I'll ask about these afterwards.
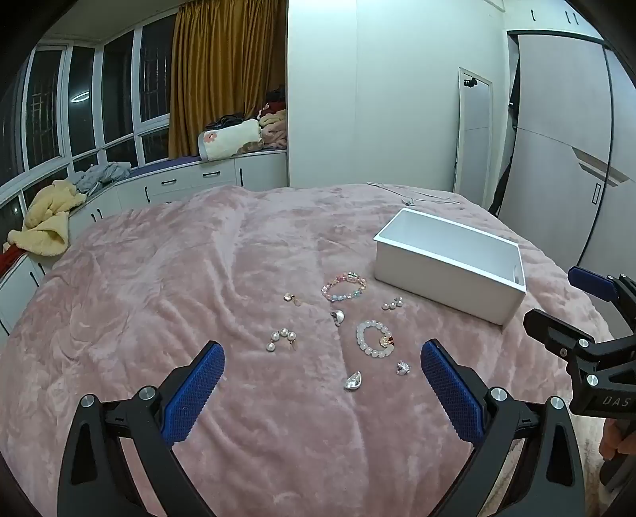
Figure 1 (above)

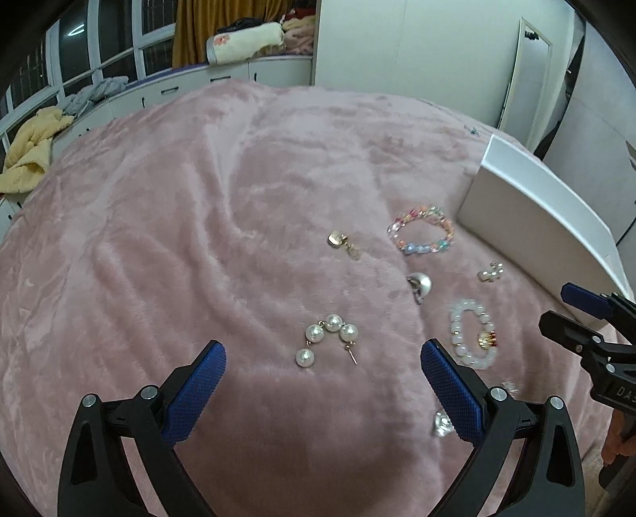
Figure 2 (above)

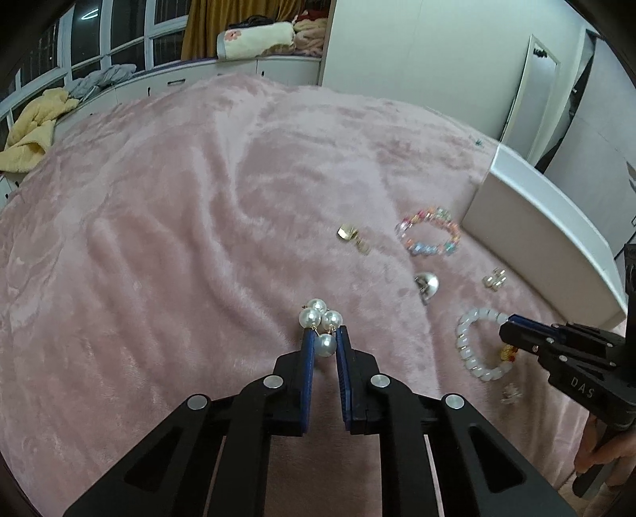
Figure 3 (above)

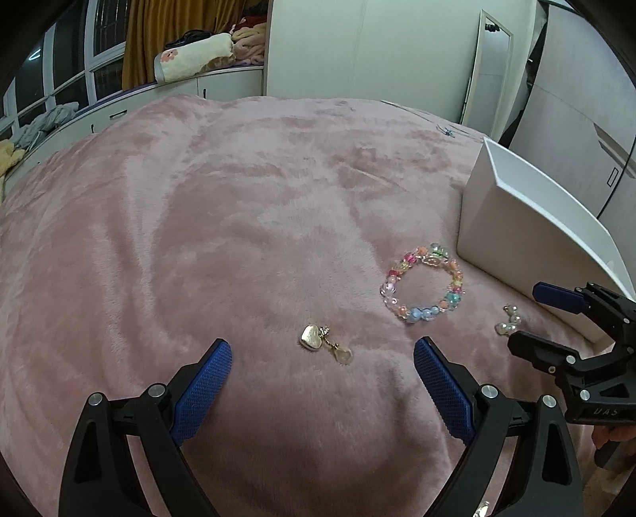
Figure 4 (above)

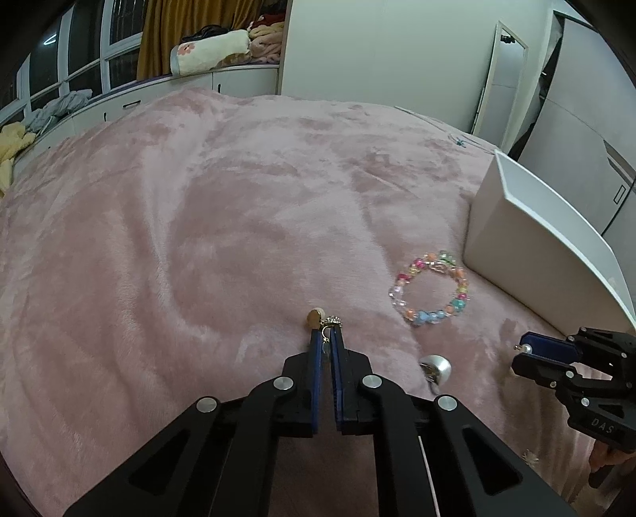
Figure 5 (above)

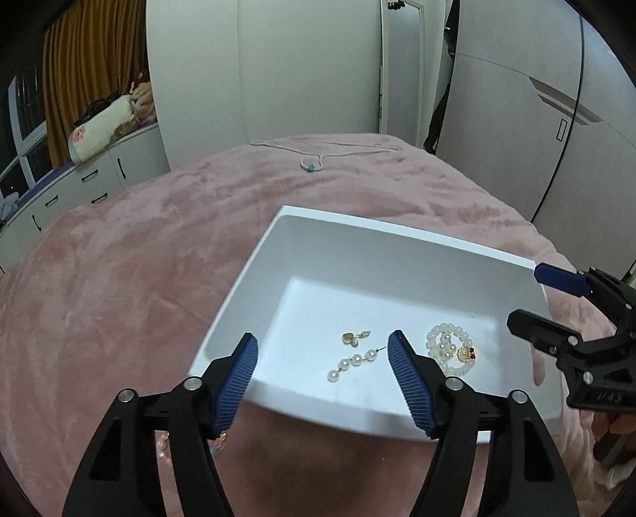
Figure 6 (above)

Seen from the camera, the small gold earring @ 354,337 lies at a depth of 25.3 centimeters.
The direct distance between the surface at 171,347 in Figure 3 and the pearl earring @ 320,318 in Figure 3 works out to 9.3 centimeters.
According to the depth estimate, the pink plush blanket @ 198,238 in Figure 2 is 18.2 centimeters from the camera.
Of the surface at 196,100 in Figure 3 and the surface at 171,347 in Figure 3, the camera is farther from the surface at 196,100 in Figure 3.
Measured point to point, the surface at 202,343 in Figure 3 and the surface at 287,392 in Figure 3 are 8.4 centimeters apart.
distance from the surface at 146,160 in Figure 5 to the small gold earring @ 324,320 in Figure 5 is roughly 22.8 centimeters
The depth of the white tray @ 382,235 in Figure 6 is 22.1 centimeters.
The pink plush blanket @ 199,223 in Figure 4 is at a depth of 16.9 centimeters.
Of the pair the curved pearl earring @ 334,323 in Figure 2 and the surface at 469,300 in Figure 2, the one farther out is the surface at 469,300 in Figure 2.
